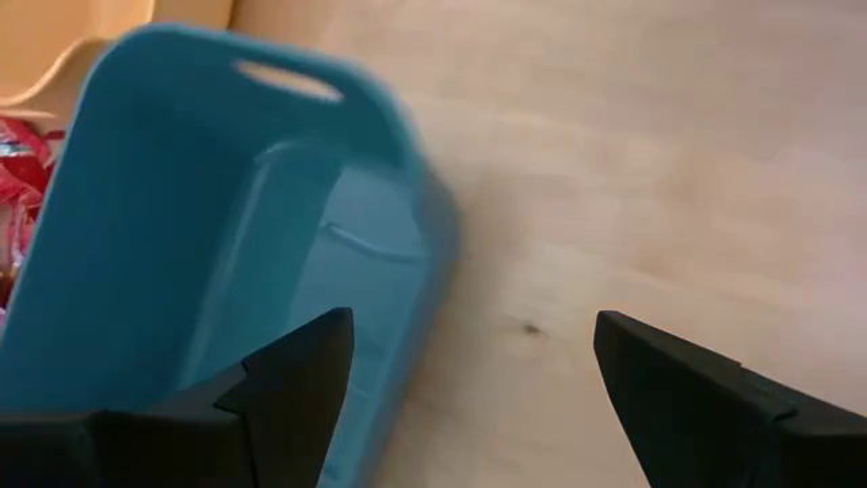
left/right shift for the small teal plastic bin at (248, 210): 10 centimetres to the left
